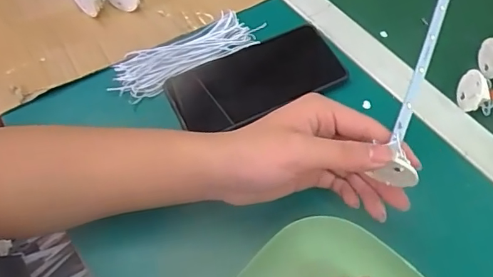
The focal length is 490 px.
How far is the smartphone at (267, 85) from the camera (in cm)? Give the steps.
Edge pixels: (176, 115), (331, 49)
Actual size across the view ≈ 16.1 cm
Apparent size = √((331 − 176)² + (115 − 49)²) = 168 px
Depth = focal length × actual size ÷ apparent size = 490 × 16.1 ÷ 168 = 47.0 cm
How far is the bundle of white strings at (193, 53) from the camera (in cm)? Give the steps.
Edge pixels: (121, 93), (265, 22)
Actual size across the view ≈ 15.8 cm
Apparent size = √((265 − 121)² + (93 − 22)²) = 161 px
Depth = focal length × actual size ÷ apparent size = 490 × 15.8 ÷ 161 = 48.1 cm
